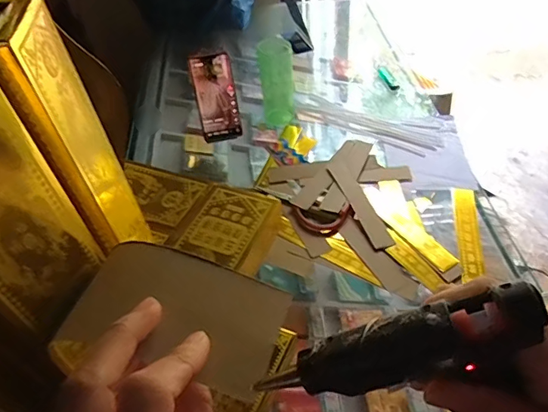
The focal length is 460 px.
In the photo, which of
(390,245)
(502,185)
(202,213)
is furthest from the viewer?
(502,185)

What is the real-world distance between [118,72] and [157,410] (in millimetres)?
1291

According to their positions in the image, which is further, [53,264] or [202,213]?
[202,213]

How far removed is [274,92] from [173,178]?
2.260 feet

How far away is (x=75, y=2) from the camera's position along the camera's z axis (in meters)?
1.168

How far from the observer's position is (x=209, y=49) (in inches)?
47.91

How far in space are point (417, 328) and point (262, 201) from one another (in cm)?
24.3

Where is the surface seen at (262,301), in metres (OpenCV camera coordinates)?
(-0.006, 0.051, 0.244)

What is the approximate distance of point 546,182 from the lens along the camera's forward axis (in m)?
2.007

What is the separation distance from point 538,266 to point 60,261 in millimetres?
922

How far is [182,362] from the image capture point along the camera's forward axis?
197mm

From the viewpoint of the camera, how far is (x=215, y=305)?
241mm

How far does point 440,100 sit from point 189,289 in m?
0.977

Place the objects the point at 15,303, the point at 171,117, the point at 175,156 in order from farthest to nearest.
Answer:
the point at 171,117
the point at 175,156
the point at 15,303

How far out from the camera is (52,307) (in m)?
0.259

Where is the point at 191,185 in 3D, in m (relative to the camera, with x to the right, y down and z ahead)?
(-0.075, -0.018, 0.421)

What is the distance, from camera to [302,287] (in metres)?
0.752

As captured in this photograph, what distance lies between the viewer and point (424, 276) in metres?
0.649

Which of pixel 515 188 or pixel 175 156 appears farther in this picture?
pixel 515 188

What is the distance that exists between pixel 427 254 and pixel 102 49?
1029 millimetres

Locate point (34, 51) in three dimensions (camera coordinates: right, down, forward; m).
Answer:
(-0.117, -0.075, 0.233)

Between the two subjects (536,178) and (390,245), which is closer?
(390,245)

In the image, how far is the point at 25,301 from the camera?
0.793 ft
